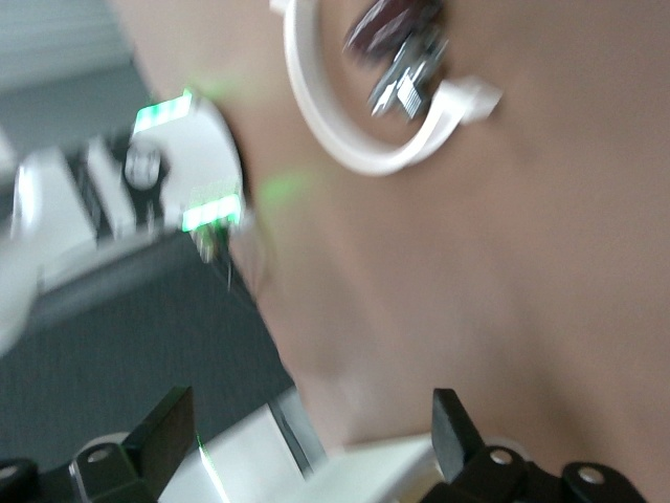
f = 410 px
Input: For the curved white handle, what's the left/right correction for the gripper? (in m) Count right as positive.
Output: +0.080
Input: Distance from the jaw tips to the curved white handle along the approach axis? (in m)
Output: 0.068
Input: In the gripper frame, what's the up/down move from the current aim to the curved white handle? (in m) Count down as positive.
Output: -0.142
